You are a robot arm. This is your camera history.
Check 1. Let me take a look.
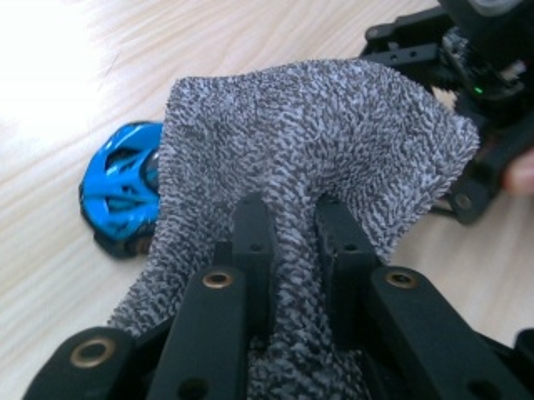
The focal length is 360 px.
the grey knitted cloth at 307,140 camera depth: 3.8 in
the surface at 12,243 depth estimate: 6.7 in
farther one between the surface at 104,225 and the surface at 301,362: the surface at 104,225
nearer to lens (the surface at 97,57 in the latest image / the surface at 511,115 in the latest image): the surface at 511,115 in the latest image
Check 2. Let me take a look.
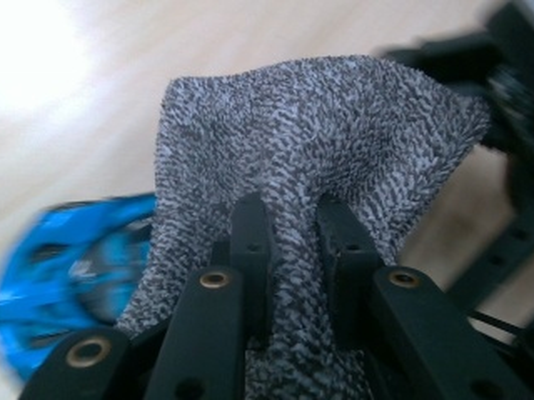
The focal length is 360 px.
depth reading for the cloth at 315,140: 3.8 in
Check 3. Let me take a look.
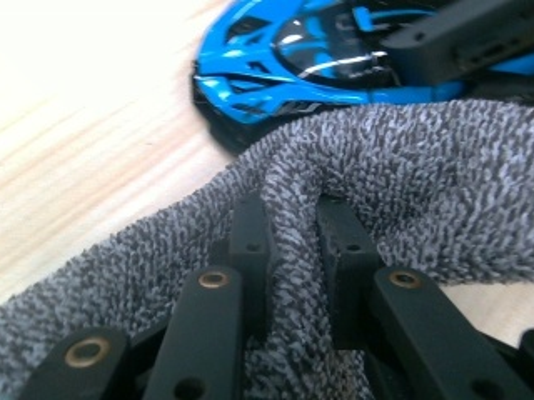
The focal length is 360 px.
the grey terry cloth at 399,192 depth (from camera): 3.5 in
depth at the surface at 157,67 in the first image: 9.9 in
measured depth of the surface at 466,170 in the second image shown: 8.0 in
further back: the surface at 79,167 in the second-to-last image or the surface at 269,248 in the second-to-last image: the surface at 79,167 in the second-to-last image
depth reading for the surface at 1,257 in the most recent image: 4.8 in
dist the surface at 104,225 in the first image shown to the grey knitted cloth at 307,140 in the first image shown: 4.4 in
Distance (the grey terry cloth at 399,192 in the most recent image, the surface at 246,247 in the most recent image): 1.6 in
